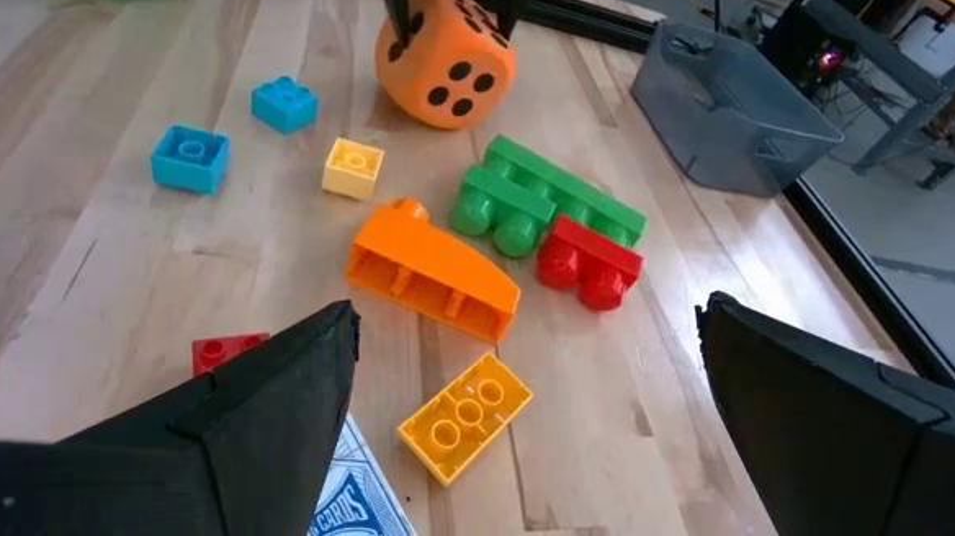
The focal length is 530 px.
How far off is the small yellow brick at (352, 165) from the hand's fingertips? Answer: About 0.255 m
